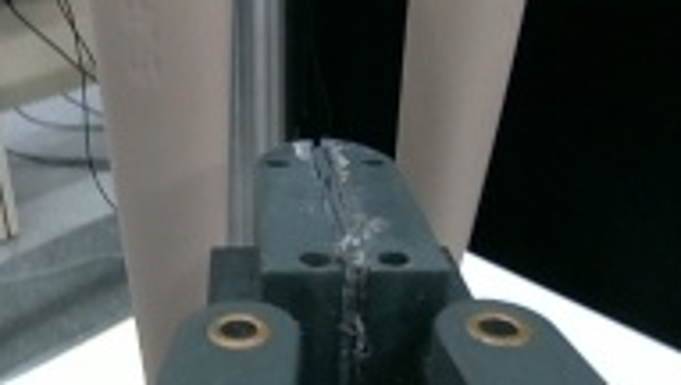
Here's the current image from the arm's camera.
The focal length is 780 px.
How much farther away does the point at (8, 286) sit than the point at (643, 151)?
0.47 meters farther.
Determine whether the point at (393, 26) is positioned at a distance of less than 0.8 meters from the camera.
no
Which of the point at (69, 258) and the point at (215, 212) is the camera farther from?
Farther: the point at (69, 258)
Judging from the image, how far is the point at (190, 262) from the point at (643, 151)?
approx 1.20 meters
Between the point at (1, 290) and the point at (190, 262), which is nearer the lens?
The point at (190, 262) is closer to the camera.
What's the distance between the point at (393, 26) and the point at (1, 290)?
Around 1.04 meters.
